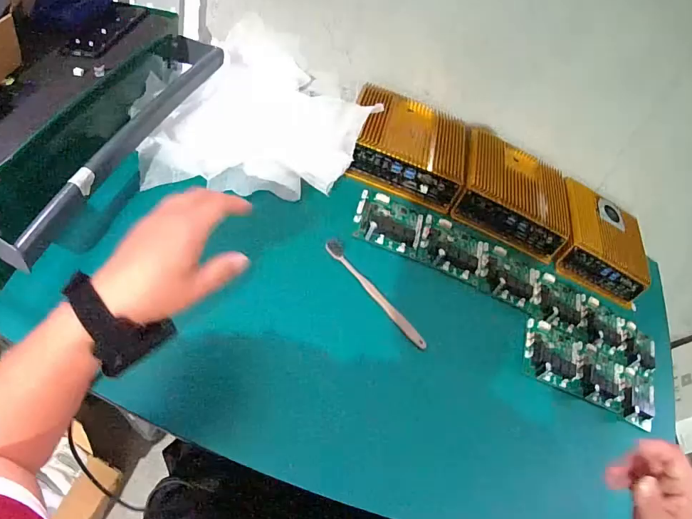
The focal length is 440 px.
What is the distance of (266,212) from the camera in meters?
0.548

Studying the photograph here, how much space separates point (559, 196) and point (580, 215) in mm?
47

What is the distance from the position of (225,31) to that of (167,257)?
555 millimetres

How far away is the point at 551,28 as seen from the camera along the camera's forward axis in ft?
1.815

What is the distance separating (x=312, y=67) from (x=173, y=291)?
0.548m

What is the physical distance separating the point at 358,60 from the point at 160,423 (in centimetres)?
61.3

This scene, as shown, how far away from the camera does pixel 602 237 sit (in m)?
0.630

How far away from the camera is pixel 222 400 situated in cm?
41.0

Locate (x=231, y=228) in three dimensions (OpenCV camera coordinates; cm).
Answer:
(-14.0, -3.8, 52.7)

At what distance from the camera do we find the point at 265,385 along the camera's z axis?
0.431m

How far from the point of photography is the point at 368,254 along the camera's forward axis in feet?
1.817

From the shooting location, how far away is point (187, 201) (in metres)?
0.318

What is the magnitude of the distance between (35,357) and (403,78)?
2.141 ft

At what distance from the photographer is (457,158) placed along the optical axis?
62.5cm

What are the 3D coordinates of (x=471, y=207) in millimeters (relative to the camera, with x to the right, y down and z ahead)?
(183, -75, 615)

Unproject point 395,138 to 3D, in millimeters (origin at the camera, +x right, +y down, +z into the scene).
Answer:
(73, -170, 605)

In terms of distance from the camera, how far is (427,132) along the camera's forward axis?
638 millimetres
